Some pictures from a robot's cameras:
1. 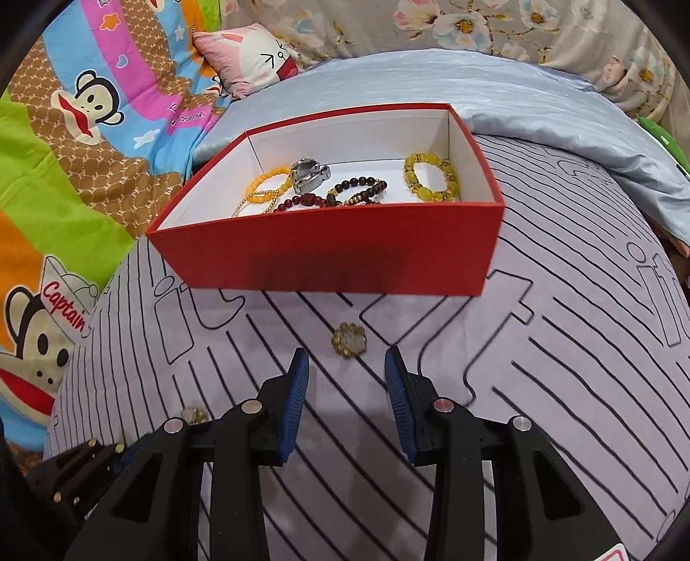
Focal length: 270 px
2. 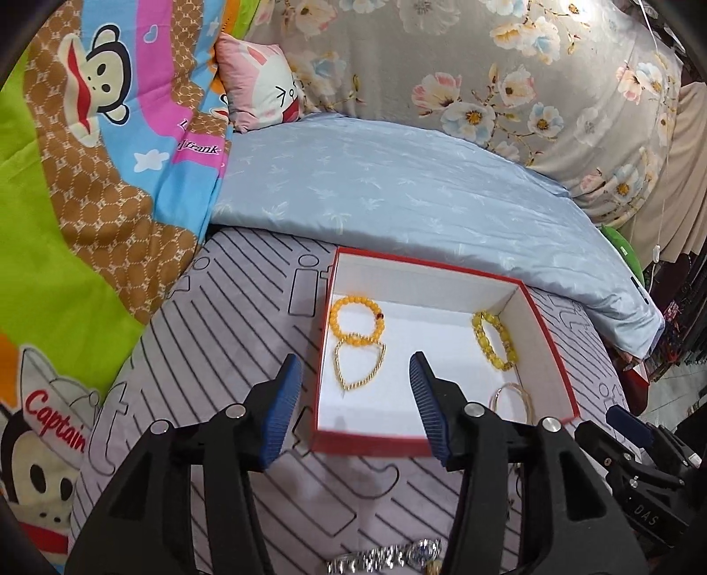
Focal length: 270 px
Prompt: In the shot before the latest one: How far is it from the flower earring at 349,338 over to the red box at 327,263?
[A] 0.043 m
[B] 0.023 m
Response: A

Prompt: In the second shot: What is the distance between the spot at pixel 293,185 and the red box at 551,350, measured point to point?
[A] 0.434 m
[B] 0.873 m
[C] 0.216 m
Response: A

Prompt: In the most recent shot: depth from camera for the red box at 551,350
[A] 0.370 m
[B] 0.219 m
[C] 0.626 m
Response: B

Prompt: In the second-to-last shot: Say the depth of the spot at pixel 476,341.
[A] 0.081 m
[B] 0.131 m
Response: B

